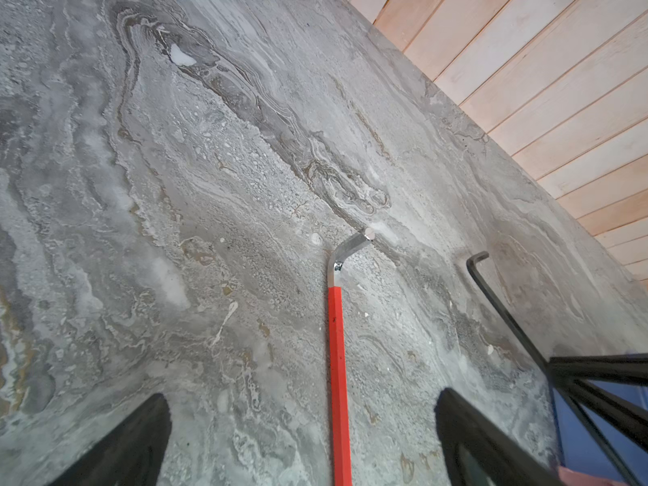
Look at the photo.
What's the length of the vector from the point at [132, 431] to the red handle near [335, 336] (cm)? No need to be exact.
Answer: roughly 14 centimeters
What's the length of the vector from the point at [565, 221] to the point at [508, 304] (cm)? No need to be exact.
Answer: roughly 33 centimeters
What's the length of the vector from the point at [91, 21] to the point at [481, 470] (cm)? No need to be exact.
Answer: roughly 32 centimeters
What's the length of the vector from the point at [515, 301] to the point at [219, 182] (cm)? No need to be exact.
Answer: roughly 37 centimeters
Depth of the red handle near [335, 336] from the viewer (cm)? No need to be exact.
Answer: roughly 19 centimeters
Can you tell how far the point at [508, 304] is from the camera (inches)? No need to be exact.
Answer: roughly 14 inches
